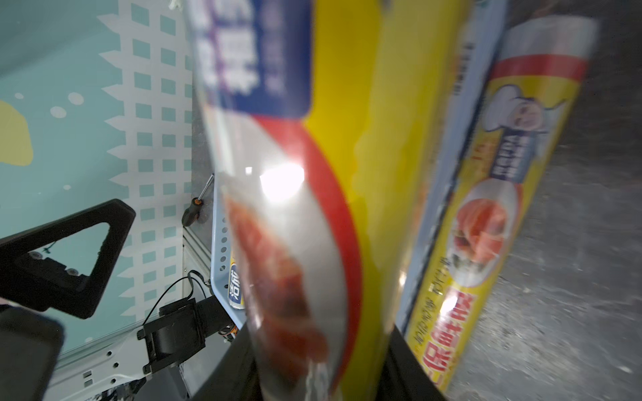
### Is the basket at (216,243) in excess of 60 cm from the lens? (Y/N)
N

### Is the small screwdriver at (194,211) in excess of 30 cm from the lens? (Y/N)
Y

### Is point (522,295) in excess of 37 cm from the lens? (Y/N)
N

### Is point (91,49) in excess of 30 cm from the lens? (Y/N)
Y

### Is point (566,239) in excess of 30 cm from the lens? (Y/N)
N

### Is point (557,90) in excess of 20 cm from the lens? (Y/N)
N

